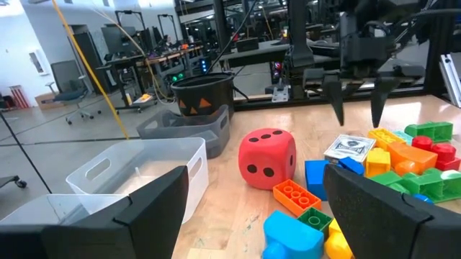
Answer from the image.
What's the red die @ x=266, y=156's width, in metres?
0.094 metres
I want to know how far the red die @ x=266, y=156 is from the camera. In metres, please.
0.351 metres
